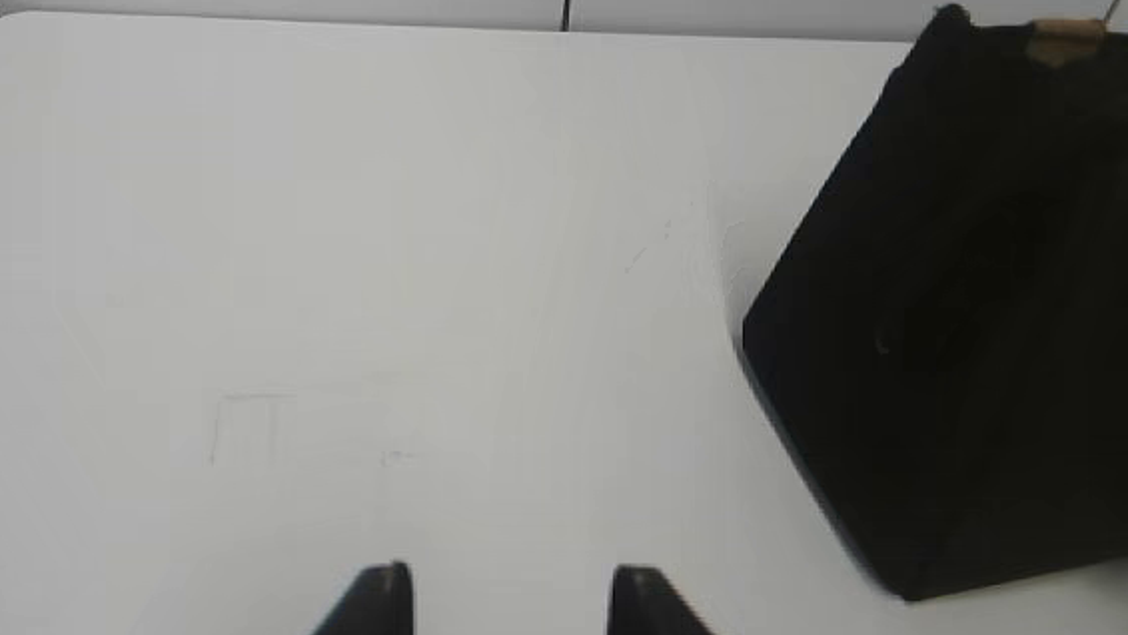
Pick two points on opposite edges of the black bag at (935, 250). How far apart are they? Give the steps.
Real size ≈ 22.0 cm
Opposite edges: (935, 18), (935, 594)
Size in pixels = 594 − 18 = 576 px
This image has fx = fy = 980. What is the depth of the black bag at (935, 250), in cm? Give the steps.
Distance from the camera = focal length × real size / size in pixels = 980 × 22.0 / 576 = 37.4 cm
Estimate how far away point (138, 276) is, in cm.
50.8
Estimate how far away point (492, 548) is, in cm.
40.4
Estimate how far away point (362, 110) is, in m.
0.622
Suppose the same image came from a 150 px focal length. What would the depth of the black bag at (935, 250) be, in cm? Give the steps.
Distance from the camera = focal length × real size / size in pixels = 150 × 22.0 / 576 = 5.7 cm
